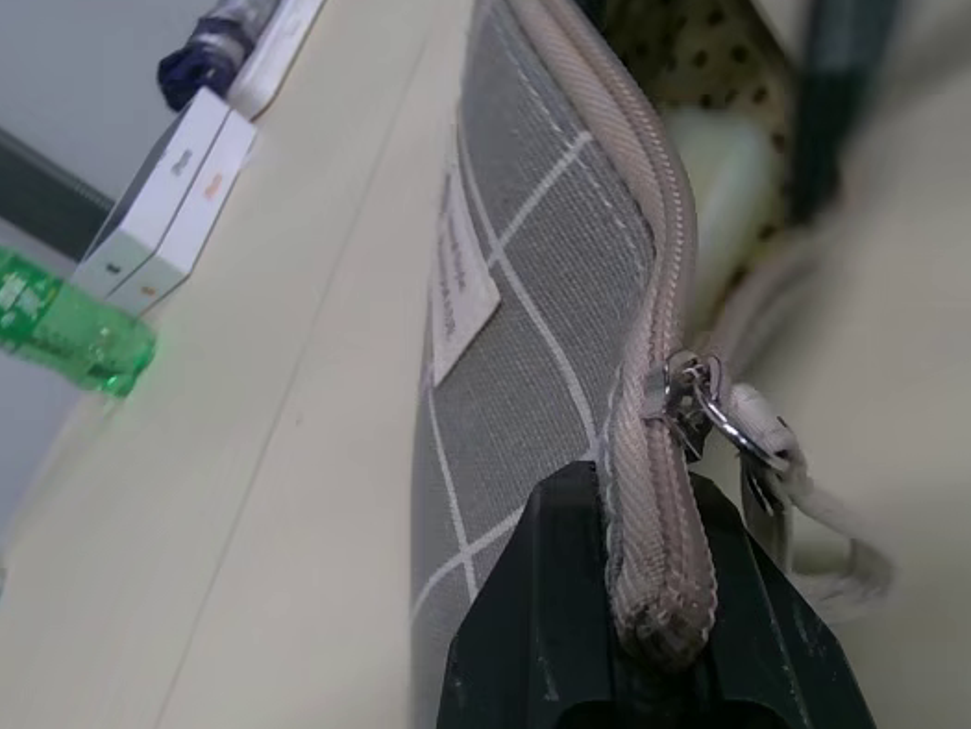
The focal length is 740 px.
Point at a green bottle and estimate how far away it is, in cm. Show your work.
Position in the image: (12, 304)
Opposite edges: (27, 360), (62, 283)
Size in the image = √((62 − 27)² + (360 − 283)²) = 85 px
True size ≈ 5.2 cm
Distance from the camera = focal length × true size ÷ size in the image = 740 × 5.2 ÷ 85 = 45.3 cm
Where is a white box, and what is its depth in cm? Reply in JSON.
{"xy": [180, 248], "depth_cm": 52.0}
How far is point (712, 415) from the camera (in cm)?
7.1
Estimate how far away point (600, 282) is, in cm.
10.4
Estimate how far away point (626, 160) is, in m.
0.10
